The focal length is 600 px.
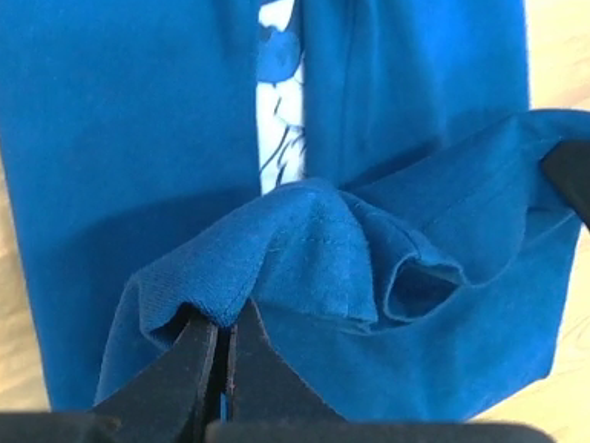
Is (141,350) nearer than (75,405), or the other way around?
(141,350)

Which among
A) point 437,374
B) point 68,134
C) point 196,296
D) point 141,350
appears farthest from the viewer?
point 437,374

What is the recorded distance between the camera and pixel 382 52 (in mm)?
224

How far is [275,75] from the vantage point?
0.710 feet

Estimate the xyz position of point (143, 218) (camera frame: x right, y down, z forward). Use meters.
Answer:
(-0.049, -0.001, 0.190)

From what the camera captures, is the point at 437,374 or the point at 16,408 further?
the point at 437,374

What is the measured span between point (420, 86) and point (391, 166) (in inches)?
1.24

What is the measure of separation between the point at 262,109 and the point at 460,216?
0.08 m

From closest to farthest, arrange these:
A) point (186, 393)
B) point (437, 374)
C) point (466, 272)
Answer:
point (186, 393), point (466, 272), point (437, 374)

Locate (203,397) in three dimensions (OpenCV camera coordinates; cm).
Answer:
(-1.3, 2.6, 8.6)

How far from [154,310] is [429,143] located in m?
0.15

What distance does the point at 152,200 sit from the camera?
0.19 metres

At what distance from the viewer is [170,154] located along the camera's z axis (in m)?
0.19

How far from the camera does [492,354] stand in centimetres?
24.7

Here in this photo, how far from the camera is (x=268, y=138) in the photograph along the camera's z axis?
0.725ft

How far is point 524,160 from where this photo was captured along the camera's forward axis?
0.706ft

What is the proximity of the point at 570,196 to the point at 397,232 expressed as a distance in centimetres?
7.0

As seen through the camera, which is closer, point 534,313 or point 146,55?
point 146,55

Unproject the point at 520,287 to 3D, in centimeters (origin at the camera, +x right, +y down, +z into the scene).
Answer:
(9.0, 2.6, 24.5)

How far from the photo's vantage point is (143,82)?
18.3 centimetres

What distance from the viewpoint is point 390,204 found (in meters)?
0.21

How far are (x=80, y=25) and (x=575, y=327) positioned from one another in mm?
280

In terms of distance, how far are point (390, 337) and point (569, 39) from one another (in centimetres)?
17.1
